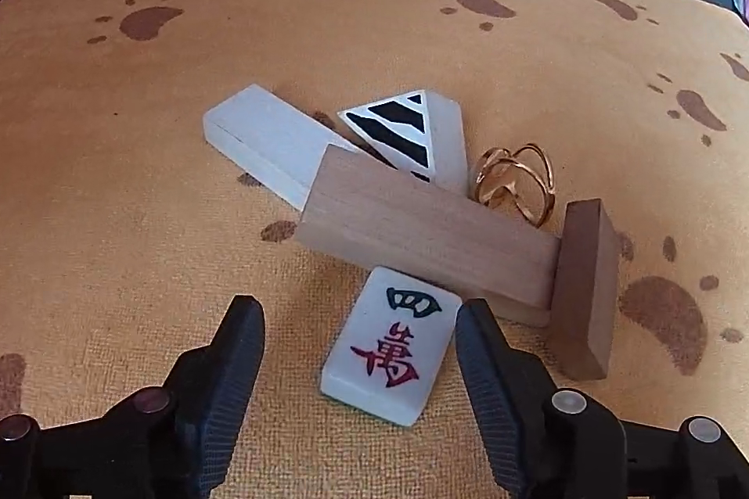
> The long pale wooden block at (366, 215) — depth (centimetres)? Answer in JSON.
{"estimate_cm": 14.1}
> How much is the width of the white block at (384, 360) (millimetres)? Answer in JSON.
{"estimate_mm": 28}
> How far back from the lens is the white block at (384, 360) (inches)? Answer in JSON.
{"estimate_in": 4.8}
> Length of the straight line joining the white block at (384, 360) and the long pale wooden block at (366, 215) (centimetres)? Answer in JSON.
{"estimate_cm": 4.3}
